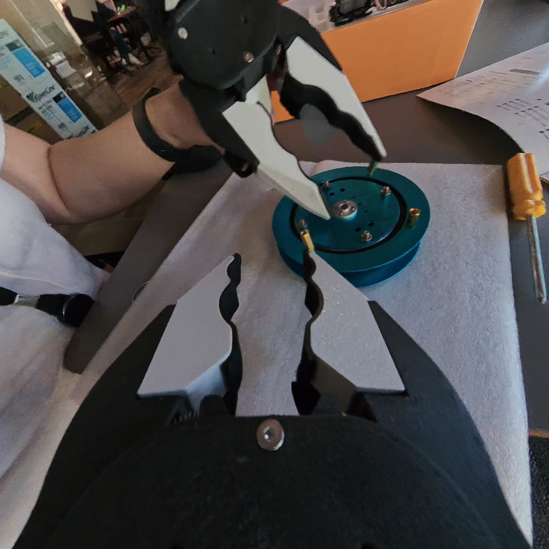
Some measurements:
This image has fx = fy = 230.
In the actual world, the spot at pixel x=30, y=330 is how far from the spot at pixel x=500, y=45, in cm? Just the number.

67

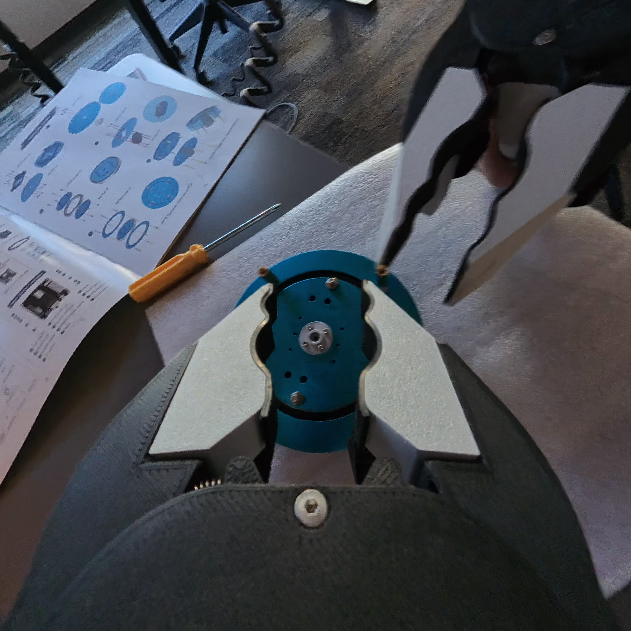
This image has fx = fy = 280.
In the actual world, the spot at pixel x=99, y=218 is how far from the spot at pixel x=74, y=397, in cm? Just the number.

17

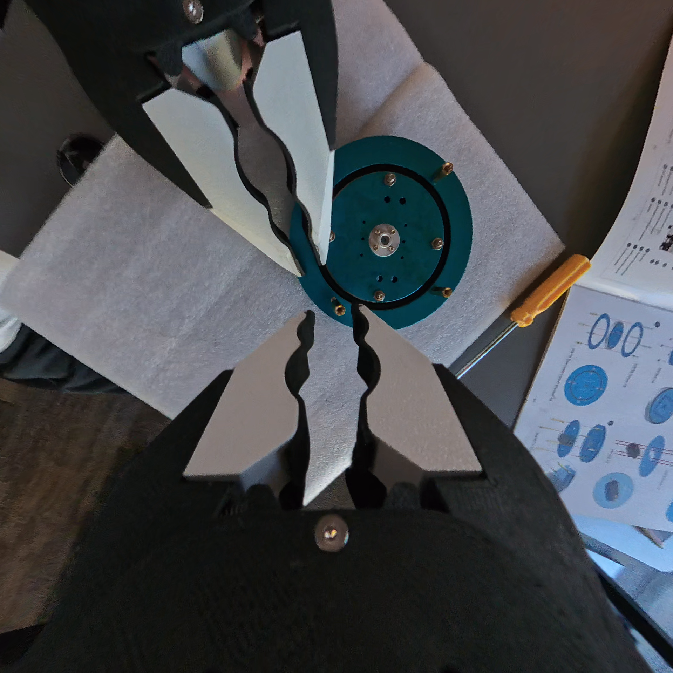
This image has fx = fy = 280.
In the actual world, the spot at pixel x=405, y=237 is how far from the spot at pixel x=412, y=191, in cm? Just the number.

3

